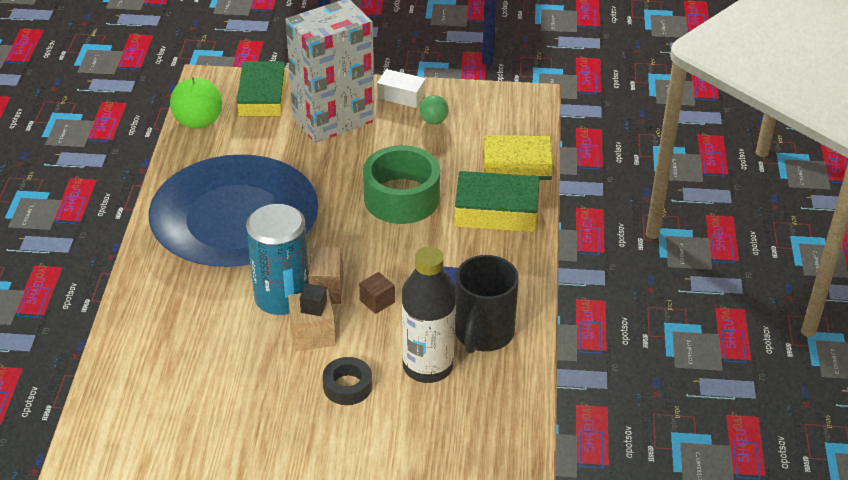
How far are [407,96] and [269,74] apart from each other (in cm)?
19.4

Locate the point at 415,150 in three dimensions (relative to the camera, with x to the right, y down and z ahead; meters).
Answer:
(-0.011, -0.114, 1.753)

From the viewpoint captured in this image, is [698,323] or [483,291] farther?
[698,323]

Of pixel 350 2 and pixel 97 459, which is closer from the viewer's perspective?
pixel 97 459

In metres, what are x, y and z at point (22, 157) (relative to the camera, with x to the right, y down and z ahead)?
(-0.872, -0.179, 3.000)

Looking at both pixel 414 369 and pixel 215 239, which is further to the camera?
pixel 215 239

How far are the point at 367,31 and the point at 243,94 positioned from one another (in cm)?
21.2

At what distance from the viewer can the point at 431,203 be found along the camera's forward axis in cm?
172.3

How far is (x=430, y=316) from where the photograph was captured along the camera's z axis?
145.9cm

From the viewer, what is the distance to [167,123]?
1868 millimetres

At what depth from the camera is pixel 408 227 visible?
1718mm

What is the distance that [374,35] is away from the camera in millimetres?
3346

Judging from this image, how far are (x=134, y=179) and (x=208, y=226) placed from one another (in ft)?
4.235

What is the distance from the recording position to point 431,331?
1.475 metres

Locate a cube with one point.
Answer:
[377, 292]

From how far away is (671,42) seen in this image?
3.332 metres

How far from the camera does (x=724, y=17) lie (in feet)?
8.511

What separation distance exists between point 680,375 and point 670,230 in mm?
397
